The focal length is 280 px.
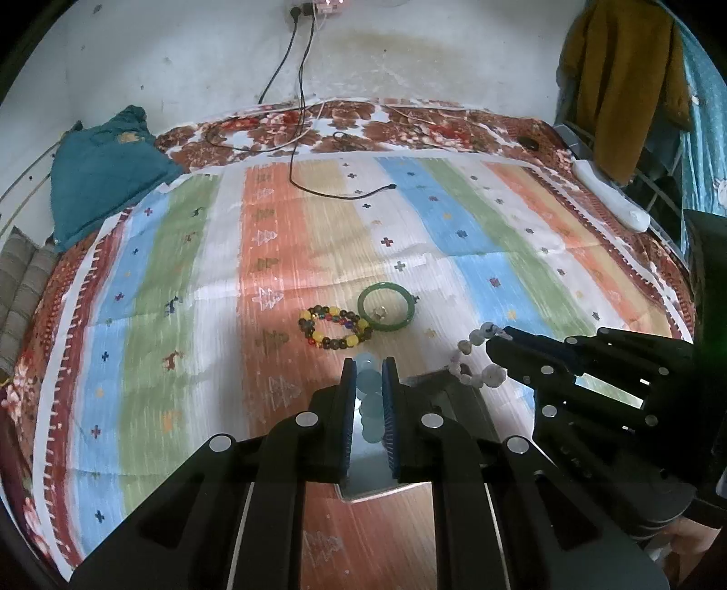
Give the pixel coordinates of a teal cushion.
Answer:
(104, 168)

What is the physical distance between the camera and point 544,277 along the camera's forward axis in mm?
431

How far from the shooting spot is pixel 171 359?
10.94 inches

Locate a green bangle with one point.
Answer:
(386, 312)

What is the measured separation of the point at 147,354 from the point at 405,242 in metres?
0.419

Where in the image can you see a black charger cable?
(348, 198)

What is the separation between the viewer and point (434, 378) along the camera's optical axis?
0.823ft

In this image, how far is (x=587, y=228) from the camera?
0.587m

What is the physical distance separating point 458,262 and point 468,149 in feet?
1.944

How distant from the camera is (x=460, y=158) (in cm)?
71.5

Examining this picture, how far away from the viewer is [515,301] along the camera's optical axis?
0.388m

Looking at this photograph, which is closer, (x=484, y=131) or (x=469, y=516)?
(x=469, y=516)

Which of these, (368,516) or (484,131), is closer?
(368,516)

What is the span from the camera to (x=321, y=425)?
0.249 feet

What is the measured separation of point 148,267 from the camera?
366 millimetres

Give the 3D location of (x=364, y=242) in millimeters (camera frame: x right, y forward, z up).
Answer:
(-7, 435, 90)

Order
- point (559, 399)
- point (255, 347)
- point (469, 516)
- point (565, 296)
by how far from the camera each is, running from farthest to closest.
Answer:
point (565, 296) > point (255, 347) > point (559, 399) > point (469, 516)

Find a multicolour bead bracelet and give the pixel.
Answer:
[334, 328]

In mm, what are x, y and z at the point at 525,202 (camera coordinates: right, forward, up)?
(400, 602, 248)

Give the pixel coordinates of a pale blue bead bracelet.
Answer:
(370,411)

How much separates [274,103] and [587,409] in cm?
106.7

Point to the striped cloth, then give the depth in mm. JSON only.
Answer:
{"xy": [477, 254], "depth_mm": 437}

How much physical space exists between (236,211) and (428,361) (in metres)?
0.422
